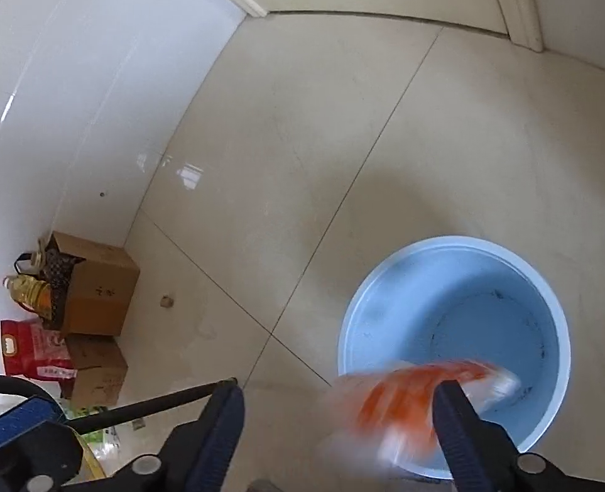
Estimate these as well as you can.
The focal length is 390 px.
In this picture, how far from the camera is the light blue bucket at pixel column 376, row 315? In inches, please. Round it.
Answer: 17
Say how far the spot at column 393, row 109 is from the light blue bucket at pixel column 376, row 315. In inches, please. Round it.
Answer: 19
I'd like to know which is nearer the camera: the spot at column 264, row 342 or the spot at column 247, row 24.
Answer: spot at column 264, row 342
